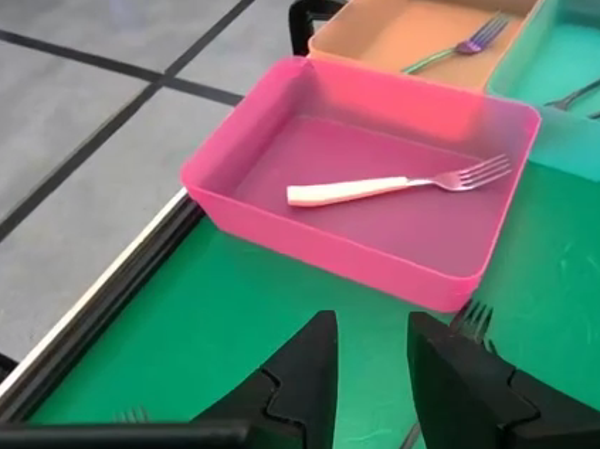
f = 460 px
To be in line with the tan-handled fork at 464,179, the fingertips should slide 11.3 centimetres right.
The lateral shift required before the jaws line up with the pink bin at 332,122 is 0.8 centimetres left.
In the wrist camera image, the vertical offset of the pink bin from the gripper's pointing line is 1.9 centimetres up.
